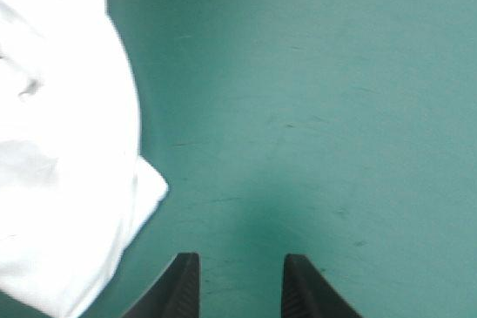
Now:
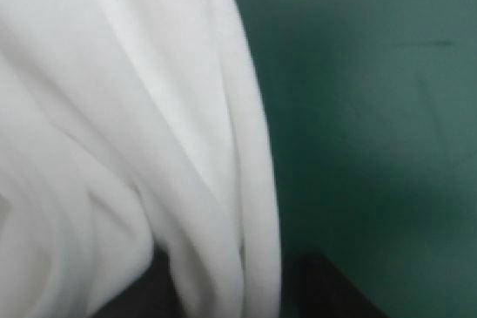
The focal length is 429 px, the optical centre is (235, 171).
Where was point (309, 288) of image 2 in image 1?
on the gripper
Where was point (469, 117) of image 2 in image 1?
[209, 56]
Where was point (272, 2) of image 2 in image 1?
[140, 29]
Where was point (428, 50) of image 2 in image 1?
[191, 37]
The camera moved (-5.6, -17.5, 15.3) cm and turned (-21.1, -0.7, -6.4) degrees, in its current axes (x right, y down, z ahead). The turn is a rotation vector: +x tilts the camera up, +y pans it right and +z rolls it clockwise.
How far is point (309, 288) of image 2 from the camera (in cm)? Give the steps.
Same point in image 1: it moves with the camera, so can't triangulate
Depth by eye ~ 10.9 cm
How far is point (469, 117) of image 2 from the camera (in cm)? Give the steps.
Same point in image 1: (209, 56)
Lens distortion: small
Corrected for the turn = (209, 56) rotated by (21.1, 0.7, 6.4) degrees = (235, -144)
Parallax in y = -144 - 117 = -261 px
Pixels from centre = -144 - 171 = -315 px
Depth = (focal length * move down - pixels from centre * move ahead) / parallax = (429 * (-17.5) - (-315) * 15.3) / (-261) = (-7507.5 - (-4819.5)) / (-261) = -2688 / (-261) = 10.3 cm
